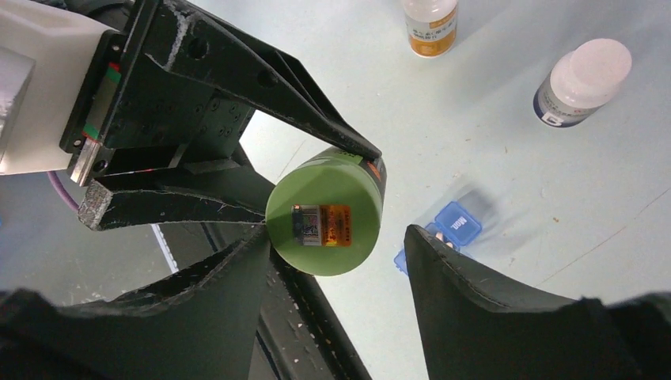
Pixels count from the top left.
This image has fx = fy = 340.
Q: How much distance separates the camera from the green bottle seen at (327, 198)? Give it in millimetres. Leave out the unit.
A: 139
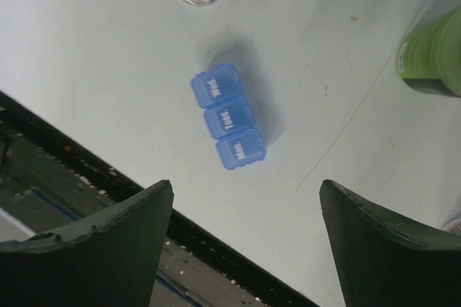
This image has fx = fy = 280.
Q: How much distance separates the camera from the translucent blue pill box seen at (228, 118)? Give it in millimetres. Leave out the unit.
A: 231
